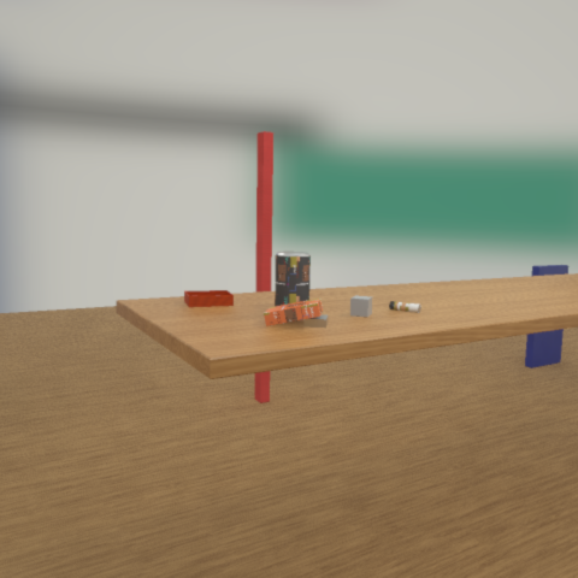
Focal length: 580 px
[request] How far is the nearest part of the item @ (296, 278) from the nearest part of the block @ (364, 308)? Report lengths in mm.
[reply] roughly 81 mm
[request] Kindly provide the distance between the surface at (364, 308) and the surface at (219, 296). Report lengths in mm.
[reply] roughly 302 mm
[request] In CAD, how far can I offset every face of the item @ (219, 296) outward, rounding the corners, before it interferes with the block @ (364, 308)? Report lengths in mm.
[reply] roughly 252 mm
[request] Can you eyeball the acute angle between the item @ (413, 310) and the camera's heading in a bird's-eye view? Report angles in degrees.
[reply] roughly 54 degrees
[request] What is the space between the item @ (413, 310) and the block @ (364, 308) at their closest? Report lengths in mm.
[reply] roughly 67 mm
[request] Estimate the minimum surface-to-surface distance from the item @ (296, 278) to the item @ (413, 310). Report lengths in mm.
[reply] roughly 185 mm
